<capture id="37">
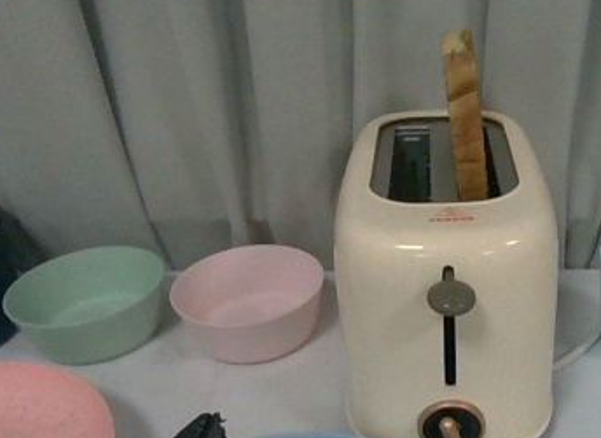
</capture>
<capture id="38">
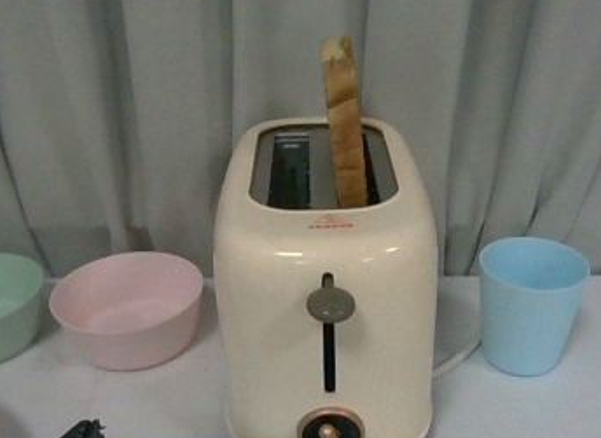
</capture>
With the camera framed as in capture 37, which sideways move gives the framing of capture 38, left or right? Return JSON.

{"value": "right"}

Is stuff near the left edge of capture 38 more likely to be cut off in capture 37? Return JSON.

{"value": "no"}

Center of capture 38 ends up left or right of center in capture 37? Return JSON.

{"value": "right"}

